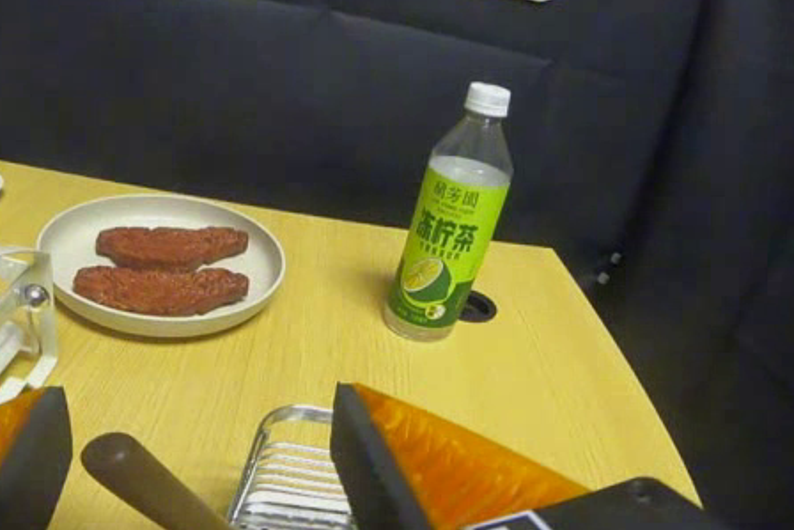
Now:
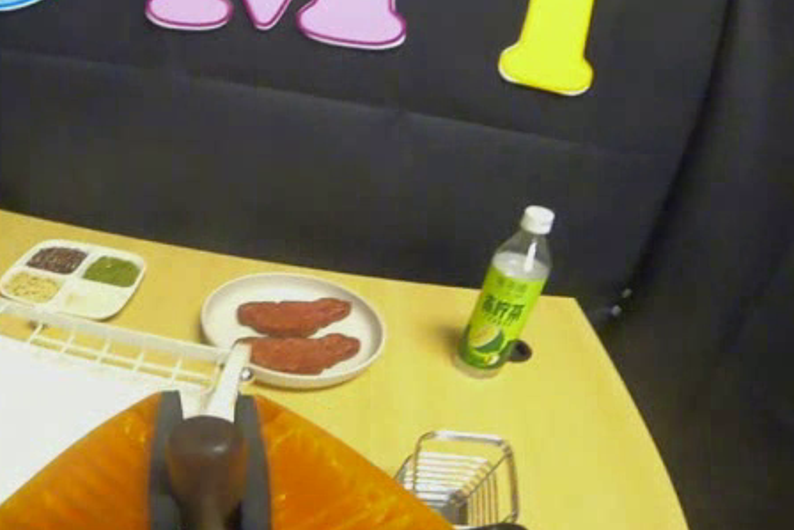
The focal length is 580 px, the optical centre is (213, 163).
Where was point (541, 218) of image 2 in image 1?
[490, 98]
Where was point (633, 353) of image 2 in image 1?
[631, 324]
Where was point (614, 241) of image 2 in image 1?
[599, 186]
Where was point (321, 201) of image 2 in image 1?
[231, 122]
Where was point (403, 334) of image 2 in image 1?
[315, 276]
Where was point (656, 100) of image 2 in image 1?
[640, 17]
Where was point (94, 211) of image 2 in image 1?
out of view
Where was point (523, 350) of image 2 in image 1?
[482, 305]
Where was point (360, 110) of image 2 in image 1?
[274, 11]
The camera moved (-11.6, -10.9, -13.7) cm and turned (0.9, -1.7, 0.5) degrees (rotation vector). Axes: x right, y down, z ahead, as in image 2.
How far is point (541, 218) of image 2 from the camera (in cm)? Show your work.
Same point in image 1: (490, 98)
Lens distortion: too large to triangulate
Depth by eye ≈ 48.7 cm
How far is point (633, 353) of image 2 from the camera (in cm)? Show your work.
Same point in image 1: (631, 324)
Lens distortion: too large to triangulate
Depth by eye ≈ 80.6 cm
